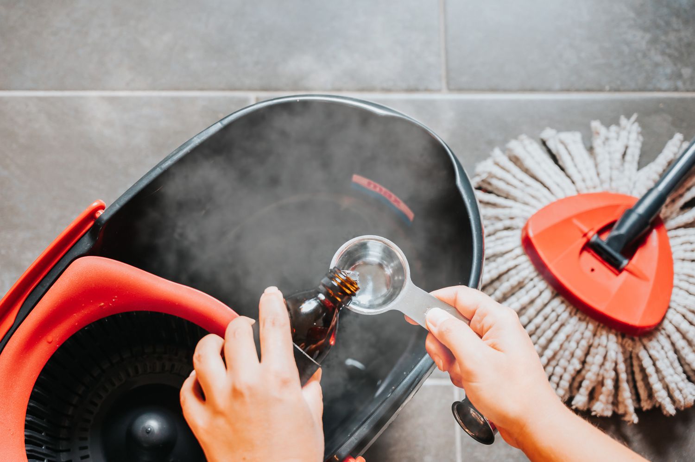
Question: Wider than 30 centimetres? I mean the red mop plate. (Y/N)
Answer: N

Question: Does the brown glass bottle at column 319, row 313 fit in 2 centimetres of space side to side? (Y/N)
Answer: N

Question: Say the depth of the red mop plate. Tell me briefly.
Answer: The red mop plate has a depth from the camera of 64.0 centimetres.

